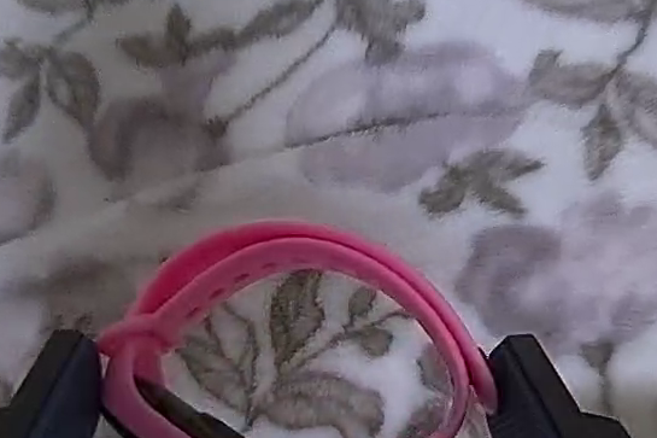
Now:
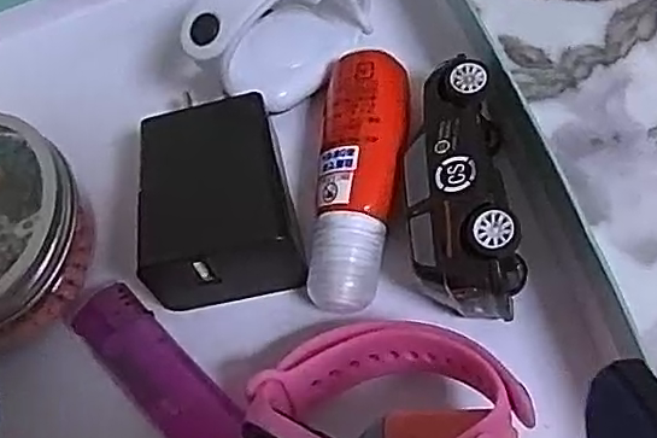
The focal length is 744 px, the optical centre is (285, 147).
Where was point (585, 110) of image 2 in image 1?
out of view
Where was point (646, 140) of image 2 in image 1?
out of view
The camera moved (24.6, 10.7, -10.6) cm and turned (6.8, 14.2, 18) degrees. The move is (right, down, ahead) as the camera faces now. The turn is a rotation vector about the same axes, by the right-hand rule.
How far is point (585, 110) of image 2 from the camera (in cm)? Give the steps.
Same point in image 1: out of view, so can't triangulate
Depth by eye ≈ 22.1 cm
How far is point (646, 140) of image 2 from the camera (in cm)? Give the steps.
Same point in image 1: out of view, so can't triangulate
Depth by eye ≈ 21.1 cm
